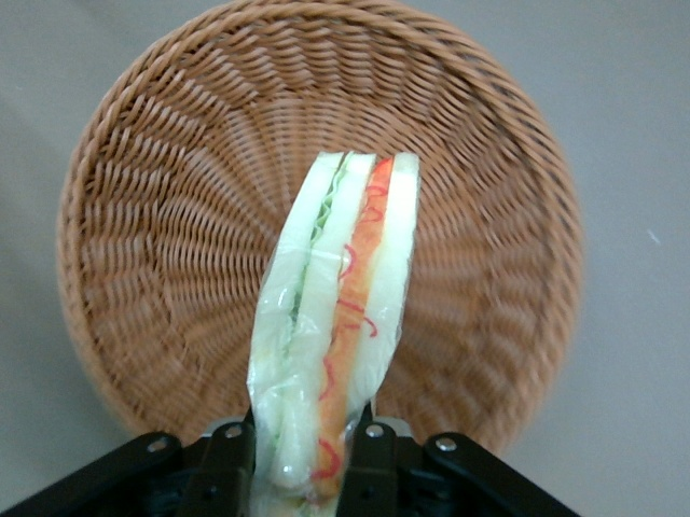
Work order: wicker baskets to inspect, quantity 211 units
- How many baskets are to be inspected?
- 211 units
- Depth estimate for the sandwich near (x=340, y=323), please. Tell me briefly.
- Somewhere near 0.138 metres.
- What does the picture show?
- A black gripper holds a plastic-wrapped sandwich over a round, brown wicker basket on a plain grey surface.
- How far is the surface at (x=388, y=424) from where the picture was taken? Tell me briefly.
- The camera is 0.120 metres from the surface at (x=388, y=424).
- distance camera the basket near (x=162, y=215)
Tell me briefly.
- The basket near (x=162, y=215) sits about 0.278 metres away.
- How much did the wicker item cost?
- I can't tell its price from the photo.
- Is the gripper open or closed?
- It is closed around an item it's holding.
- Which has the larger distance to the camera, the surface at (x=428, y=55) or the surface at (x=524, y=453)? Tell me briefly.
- Probably the surface at (x=524, y=453).
